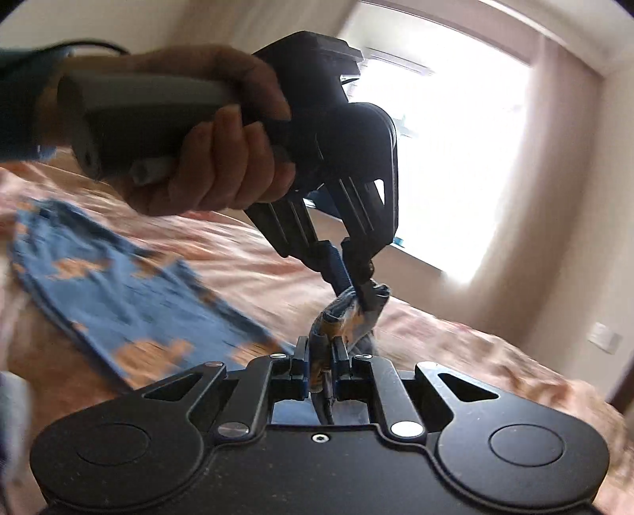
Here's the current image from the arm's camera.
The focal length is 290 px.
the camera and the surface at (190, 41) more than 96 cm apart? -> Yep.
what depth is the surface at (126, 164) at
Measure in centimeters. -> 10 cm.
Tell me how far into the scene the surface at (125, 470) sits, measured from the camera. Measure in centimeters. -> 4 cm.
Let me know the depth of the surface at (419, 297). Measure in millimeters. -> 1708 mm.
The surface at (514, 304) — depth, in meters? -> 1.44 m.
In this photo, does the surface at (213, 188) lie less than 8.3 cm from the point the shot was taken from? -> Nope.
